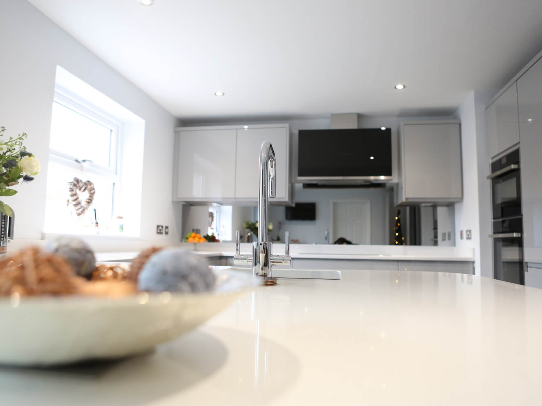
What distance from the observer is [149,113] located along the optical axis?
13.1 feet

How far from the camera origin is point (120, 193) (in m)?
3.89

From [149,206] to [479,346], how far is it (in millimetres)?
3863

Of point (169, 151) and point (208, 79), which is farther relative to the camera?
point (169, 151)

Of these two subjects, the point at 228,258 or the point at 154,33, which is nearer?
the point at 154,33

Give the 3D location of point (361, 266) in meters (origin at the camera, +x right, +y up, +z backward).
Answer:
(0.80, -0.57, -3.60)

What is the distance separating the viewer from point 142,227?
389 cm

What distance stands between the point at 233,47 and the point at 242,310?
273cm

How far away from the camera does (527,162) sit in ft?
9.41

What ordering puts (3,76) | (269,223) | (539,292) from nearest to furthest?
1. (539,292)
2. (3,76)
3. (269,223)

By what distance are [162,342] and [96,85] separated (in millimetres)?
3279

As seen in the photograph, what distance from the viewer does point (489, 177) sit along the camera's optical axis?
3588 mm

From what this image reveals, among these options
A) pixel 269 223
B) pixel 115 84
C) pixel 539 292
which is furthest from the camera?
pixel 269 223

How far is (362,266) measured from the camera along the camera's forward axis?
3584 mm

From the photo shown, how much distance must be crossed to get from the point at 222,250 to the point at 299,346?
13.9ft

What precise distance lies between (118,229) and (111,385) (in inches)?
145

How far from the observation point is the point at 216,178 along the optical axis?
4435 mm

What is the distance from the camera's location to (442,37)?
9.38 ft

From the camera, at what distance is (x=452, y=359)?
41cm

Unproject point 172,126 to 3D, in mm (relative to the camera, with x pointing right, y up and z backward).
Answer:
(-1120, 873, -4530)

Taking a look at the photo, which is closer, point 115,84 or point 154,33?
point 154,33

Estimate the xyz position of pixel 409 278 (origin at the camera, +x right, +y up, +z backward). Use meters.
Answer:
(0.48, -0.26, -1.40)

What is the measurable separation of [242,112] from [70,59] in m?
1.91
